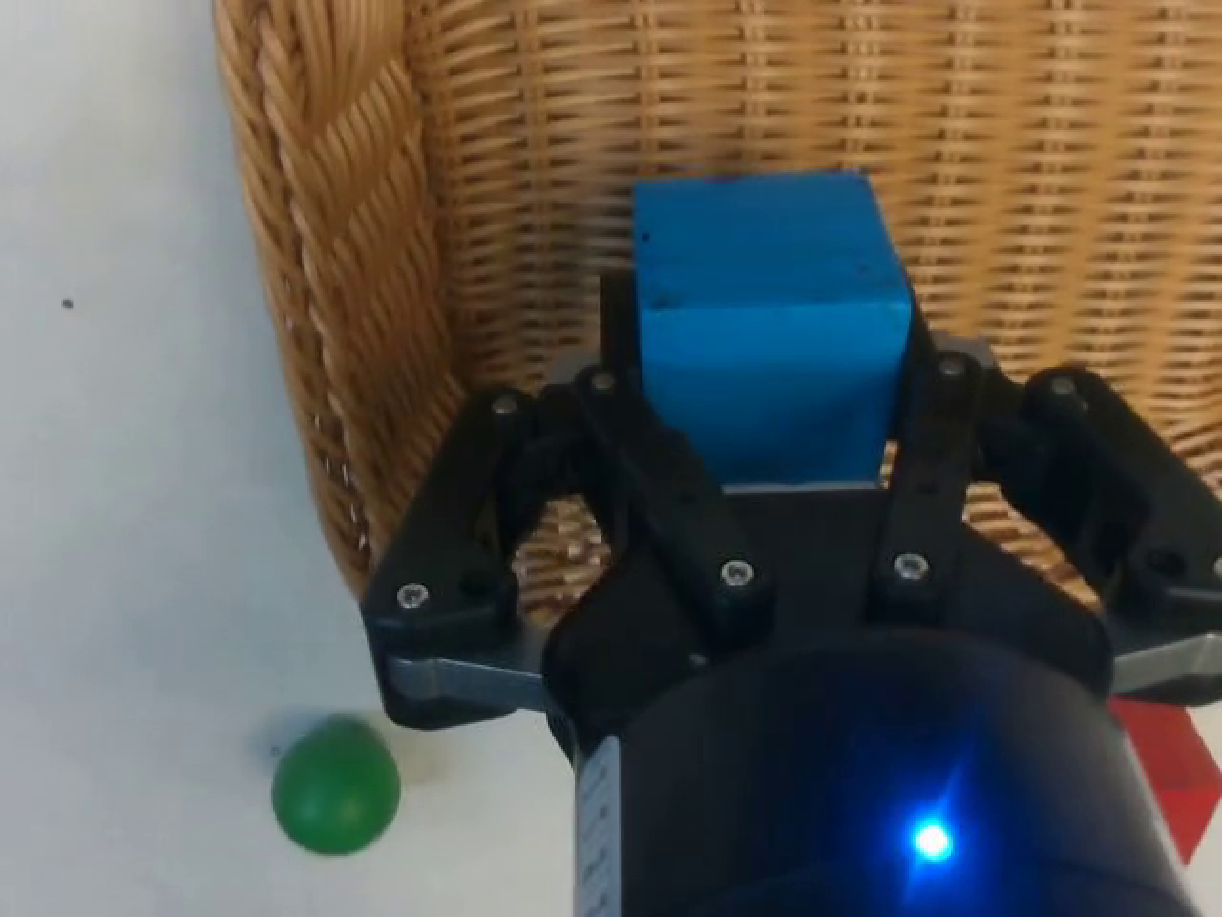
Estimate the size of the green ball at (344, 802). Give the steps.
True size ~ 4.1 cm
Edge pixels: (302, 740), (370, 841)
Size in the image = sqrt((370 - 302)**2 + (841 - 740)**2) = 122 px
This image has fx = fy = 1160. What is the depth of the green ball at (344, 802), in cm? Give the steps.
Depth = focal length * true size / size in the image = 1160 * 4.1 / 122 = 39.0 cm
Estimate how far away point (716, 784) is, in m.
0.111
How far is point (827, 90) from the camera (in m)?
0.275
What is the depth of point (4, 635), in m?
0.385
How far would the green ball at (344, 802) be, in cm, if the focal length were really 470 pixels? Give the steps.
Depth = focal length * true size / size in the image = 470 * 4.1 / 122 = 15.8 cm
